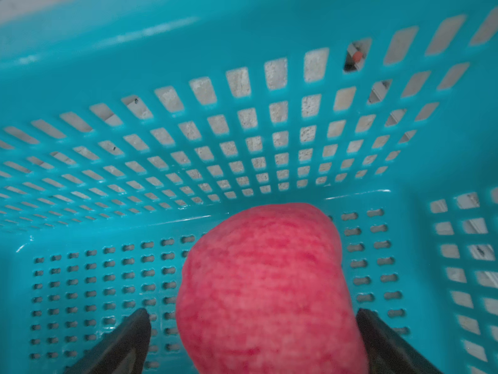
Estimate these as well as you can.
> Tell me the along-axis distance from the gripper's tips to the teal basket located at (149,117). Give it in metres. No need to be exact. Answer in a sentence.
Looking down the gripper's axis, the fingertips are behind the teal basket located at (149,117) by 0.01 metres.
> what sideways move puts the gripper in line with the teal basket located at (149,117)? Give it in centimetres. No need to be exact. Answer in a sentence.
The arm's lateral step to align the jaws with the teal basket located at (149,117) is 3 centimetres to the left.
